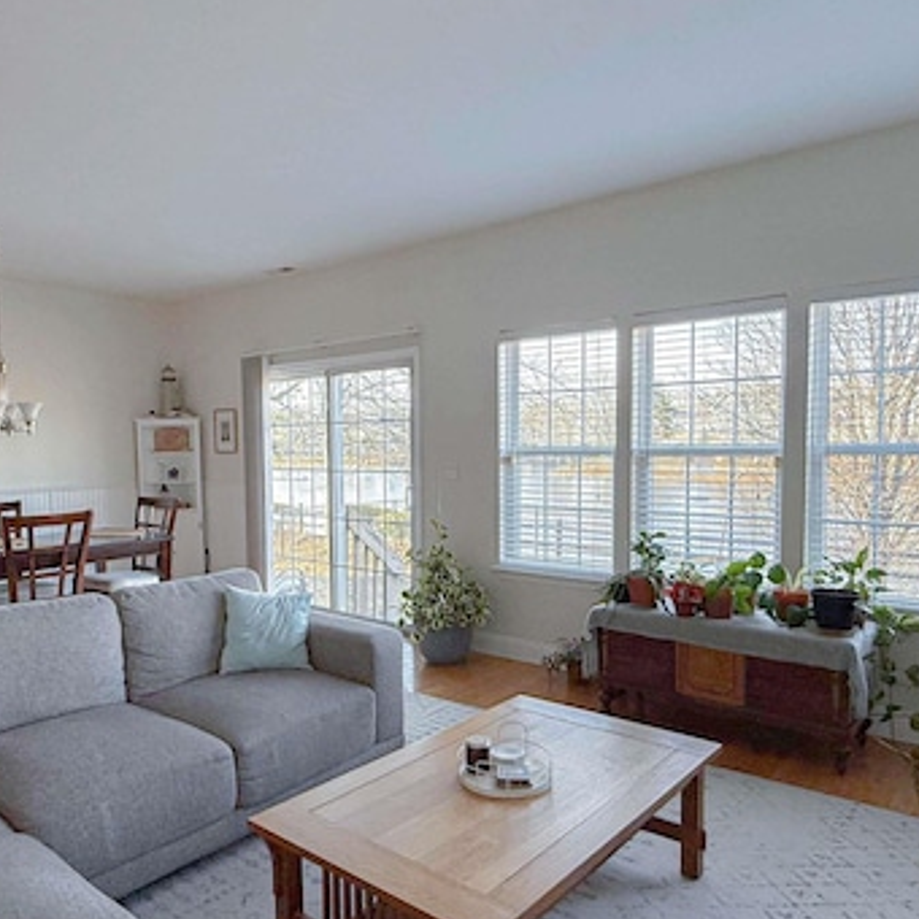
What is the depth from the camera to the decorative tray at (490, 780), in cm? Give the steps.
Opposite edges: (458, 779), (551, 774)
Real size across the line of sight ~ 24.7 cm
Apparent size = sqrt((551 - 458)**2 + (779 - 774)**2) = 93 px
Focal length ~ 810 px
Depth = focal length * real size / apparent size = 810 * 24.7 / 93 = 215.1 cm
